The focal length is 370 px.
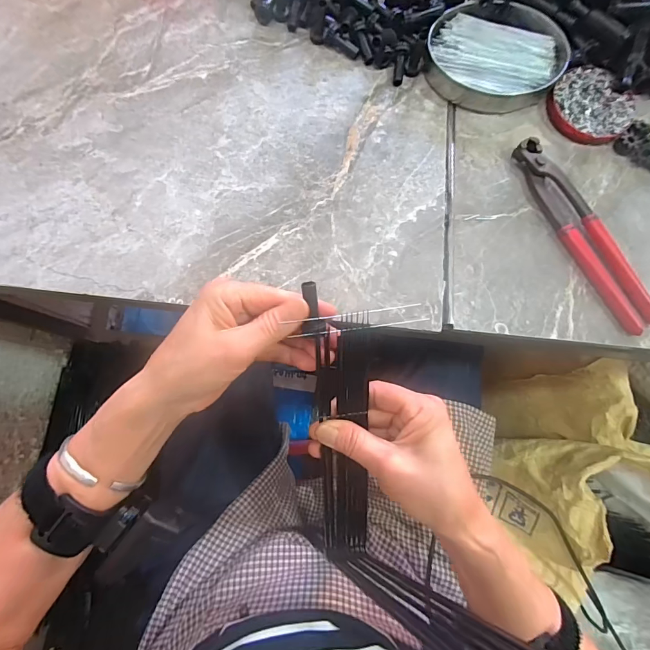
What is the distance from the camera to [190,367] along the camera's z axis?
230mm

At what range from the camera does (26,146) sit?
341 millimetres

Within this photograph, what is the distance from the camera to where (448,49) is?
1.249ft

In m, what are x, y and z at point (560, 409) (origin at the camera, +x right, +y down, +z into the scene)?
(0.326, 0.118, 0.538)

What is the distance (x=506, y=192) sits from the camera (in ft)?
1.212

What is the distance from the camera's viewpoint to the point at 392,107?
0.381 metres

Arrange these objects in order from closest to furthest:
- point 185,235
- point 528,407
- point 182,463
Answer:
1. point 185,235
2. point 182,463
3. point 528,407

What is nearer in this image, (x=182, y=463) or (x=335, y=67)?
(x=335, y=67)

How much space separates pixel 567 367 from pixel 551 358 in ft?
0.084

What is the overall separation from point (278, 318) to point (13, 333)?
0.713m

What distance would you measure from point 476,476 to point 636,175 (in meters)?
0.361

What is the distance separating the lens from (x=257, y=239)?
0.342m

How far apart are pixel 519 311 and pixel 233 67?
14.55 inches

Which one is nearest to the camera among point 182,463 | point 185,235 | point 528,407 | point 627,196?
point 185,235

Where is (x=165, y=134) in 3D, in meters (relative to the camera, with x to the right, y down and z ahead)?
(-0.156, -0.185, 0.355)

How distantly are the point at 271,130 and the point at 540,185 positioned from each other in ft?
0.870

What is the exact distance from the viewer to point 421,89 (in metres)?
0.387

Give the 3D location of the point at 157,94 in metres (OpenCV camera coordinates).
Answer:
(-0.168, -0.230, 0.364)

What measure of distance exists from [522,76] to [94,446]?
0.498 meters

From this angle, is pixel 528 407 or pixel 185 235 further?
pixel 528 407

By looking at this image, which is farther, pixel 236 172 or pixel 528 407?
pixel 528 407

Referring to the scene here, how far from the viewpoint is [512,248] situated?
360 mm

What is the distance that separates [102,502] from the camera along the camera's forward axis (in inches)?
9.62
